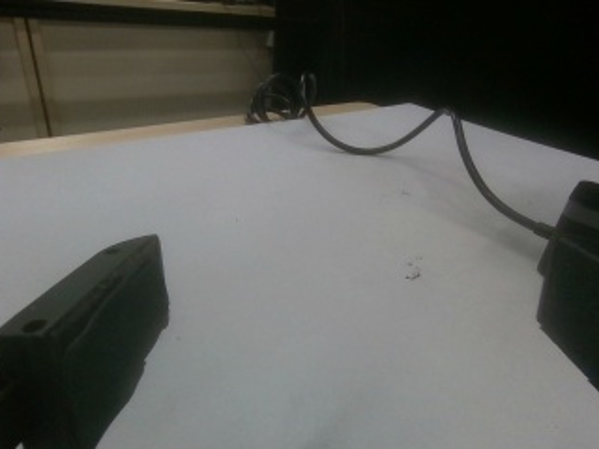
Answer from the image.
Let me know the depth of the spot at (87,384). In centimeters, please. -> 6.2
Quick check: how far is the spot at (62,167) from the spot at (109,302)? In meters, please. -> 0.341
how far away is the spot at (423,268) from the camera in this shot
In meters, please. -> 0.272
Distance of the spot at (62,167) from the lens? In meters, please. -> 0.356
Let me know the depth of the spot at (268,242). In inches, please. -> 11.2
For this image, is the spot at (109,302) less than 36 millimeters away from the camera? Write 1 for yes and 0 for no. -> 0
